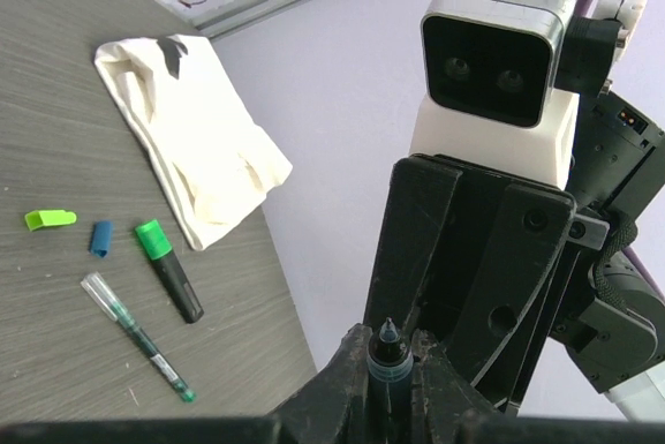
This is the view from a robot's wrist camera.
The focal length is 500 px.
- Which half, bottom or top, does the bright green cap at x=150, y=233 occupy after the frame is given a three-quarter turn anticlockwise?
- Top
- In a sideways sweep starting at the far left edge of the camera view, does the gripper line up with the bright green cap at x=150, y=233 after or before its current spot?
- Before
